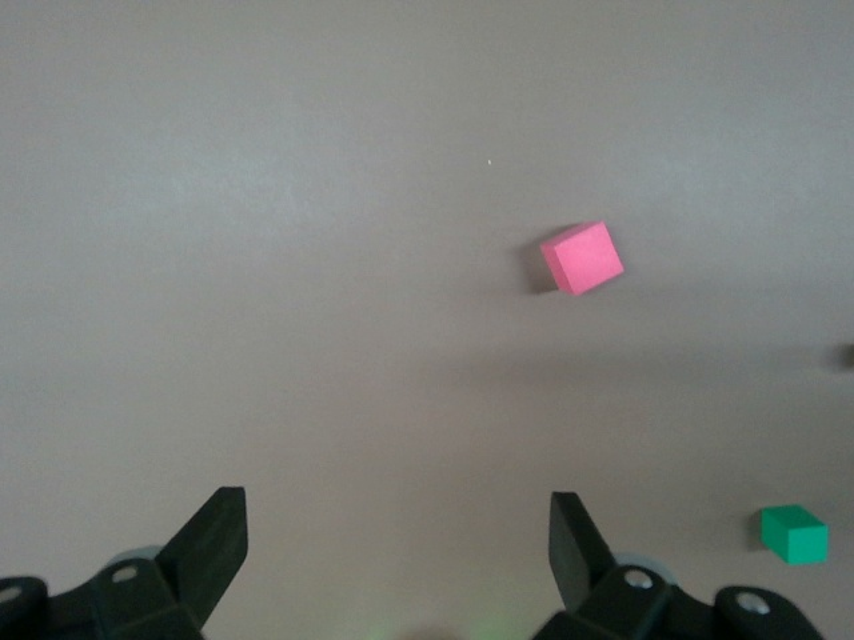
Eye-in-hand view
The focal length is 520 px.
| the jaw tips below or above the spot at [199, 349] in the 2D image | below |
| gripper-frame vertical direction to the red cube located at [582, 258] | up |
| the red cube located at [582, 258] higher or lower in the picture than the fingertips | higher |
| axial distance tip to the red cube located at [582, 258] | 39.6 cm |
